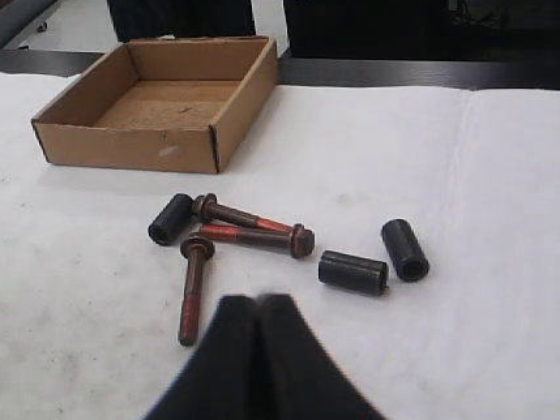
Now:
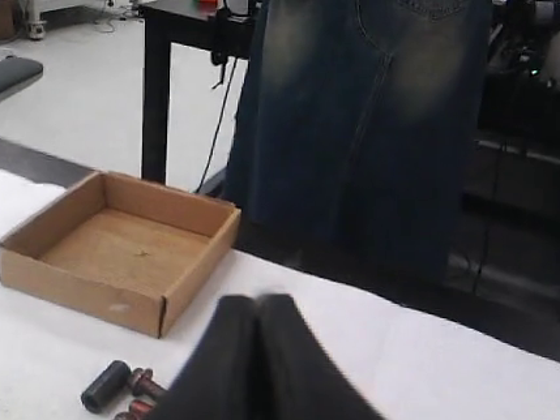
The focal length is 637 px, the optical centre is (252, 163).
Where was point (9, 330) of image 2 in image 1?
[66, 198]
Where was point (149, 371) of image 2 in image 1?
[212, 195]
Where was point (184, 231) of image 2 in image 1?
[224, 80]
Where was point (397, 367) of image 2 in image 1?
[477, 142]
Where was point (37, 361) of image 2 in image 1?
[99, 217]
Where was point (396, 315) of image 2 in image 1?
[467, 99]
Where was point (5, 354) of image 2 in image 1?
[66, 217]
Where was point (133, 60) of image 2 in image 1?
out of view
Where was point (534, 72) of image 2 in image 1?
out of view
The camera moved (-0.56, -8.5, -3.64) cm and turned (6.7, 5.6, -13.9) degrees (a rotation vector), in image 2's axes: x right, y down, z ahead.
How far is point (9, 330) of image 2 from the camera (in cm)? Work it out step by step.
Match in image 1: (66, 198)
Lens distortion: small
With the camera's turn undone = (66, 198) rotated by (-6.7, -5.6, 13.9) degrees = (-18, 220)
Shift in y = 220 - 330 = -110 px
Pixels from centre = 220 - 163 = 57 px
Depth = (focal length × move down - pixels from centre × move ahead) / shift = (637 × (-8.5) - 57 × (-3.64)) / (-110) = (-5414.5 - (-207.48)) / (-110) = -5207.02 / (-110) = 47.3 cm
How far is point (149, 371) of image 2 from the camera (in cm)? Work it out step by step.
Match in image 1: (212, 195)
Lens distortion: small
With the camera's turn undone = (212, 195) rotated by (-6.7, -5.6, 13.9) degrees = (133, 252)
Shift in y = 252 - 371 = -119 px
Pixels from centre = 252 - 163 = 89 px
Depth = (focal length × move down - pixels from centre × move ahead) / shift = (637 × (-8.5) - 89 × (-3.64)) / (-119) = (-5414.5 - (-323.96)) / (-119) = -5090.54 / (-119) = 42.8 cm
